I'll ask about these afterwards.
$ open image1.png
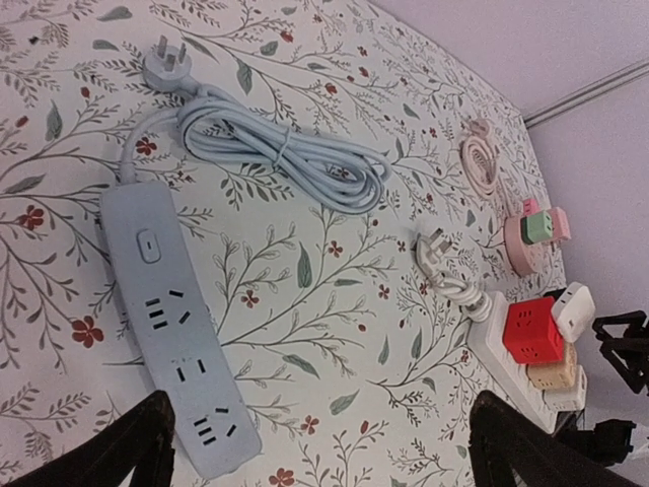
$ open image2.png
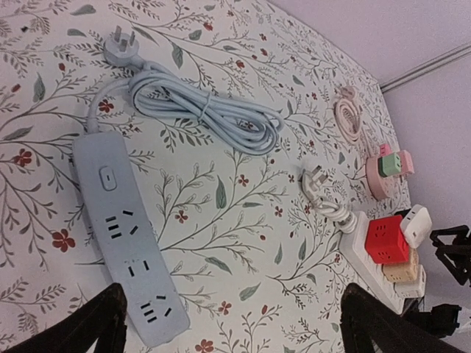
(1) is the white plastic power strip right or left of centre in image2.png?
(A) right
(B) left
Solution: A
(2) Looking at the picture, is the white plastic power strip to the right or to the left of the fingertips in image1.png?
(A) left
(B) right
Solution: B
